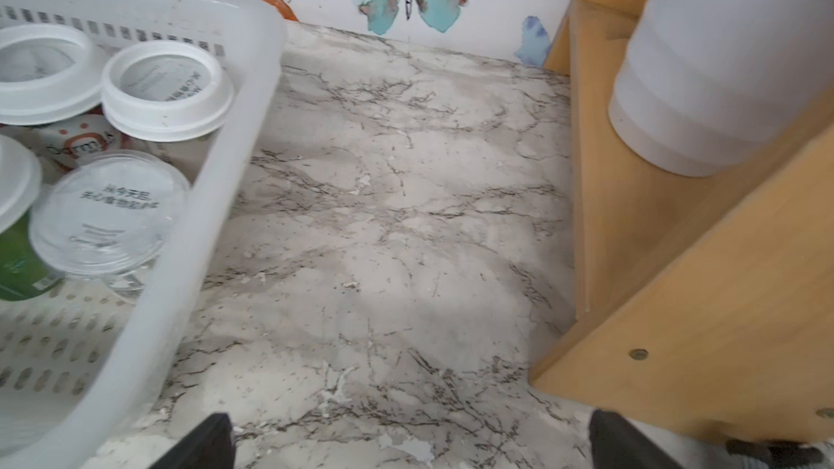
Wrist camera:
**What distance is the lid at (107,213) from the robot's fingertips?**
about 19.4 centimeters

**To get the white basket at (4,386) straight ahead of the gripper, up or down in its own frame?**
down

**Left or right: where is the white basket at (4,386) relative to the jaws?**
left

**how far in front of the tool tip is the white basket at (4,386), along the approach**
about 7.7 centimeters

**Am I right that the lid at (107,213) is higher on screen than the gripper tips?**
yes

